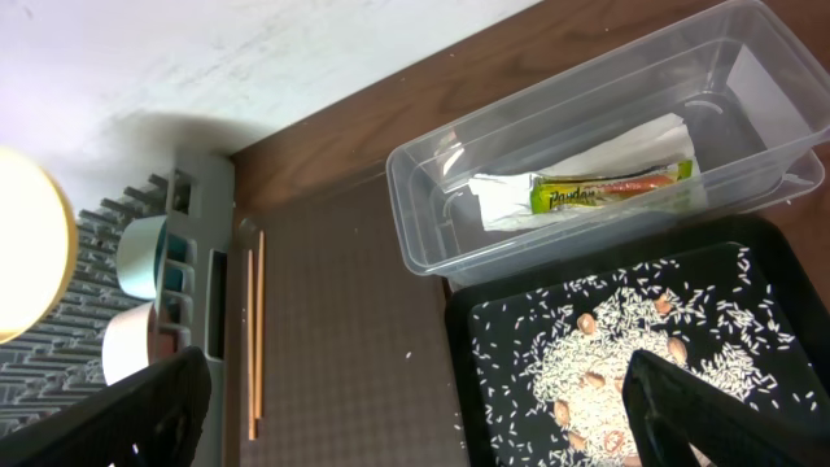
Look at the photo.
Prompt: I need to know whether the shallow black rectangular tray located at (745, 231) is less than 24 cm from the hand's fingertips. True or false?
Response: False.

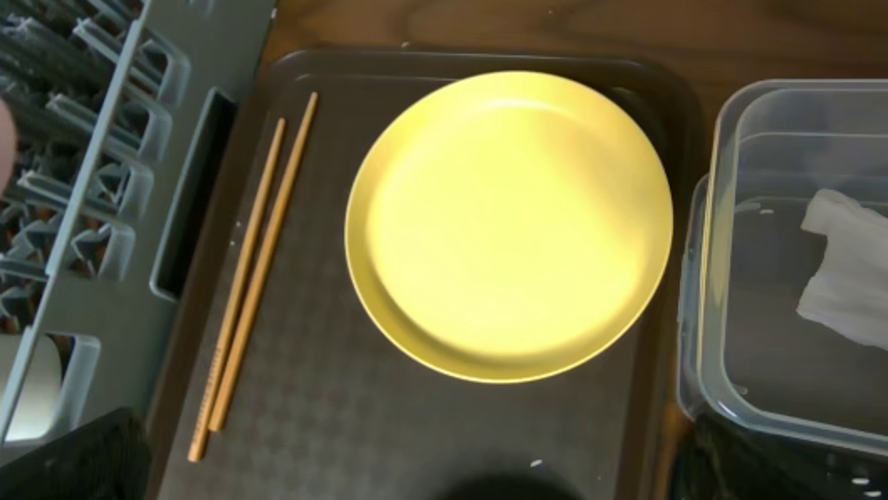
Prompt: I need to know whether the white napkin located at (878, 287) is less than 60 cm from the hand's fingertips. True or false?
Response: True.

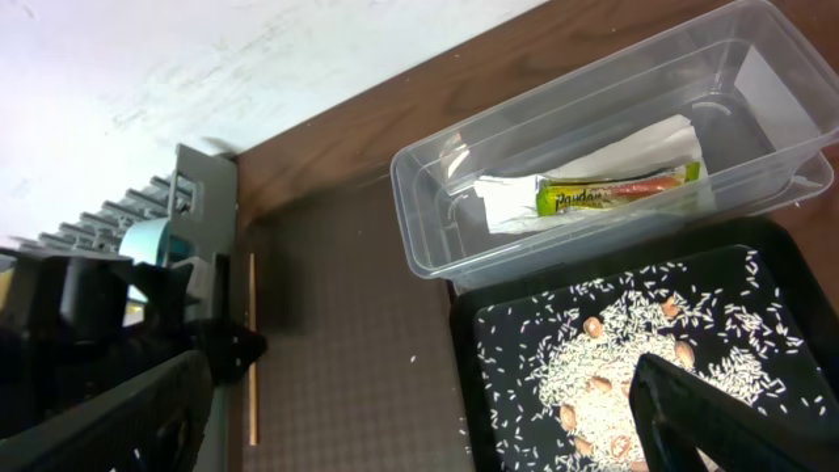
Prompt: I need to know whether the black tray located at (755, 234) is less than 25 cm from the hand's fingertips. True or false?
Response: False.

